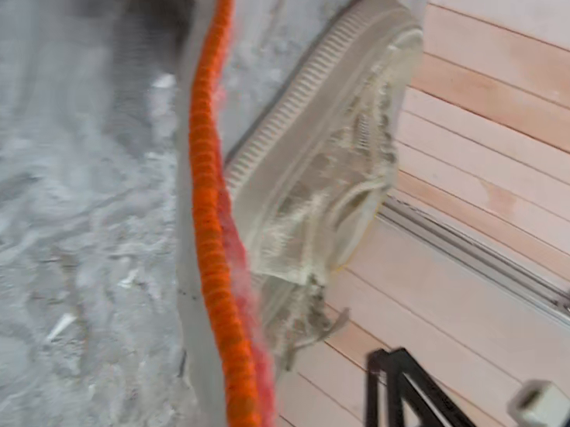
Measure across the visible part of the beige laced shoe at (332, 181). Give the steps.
True size ≈ 11.2 cm
Opposite edges: (238, 147), (383, 200)
Size in the image = √((383 - 238)² + (200 - 147)²) = 154 px
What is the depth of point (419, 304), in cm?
87.0
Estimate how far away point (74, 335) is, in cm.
28.8
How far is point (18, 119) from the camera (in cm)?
19.0
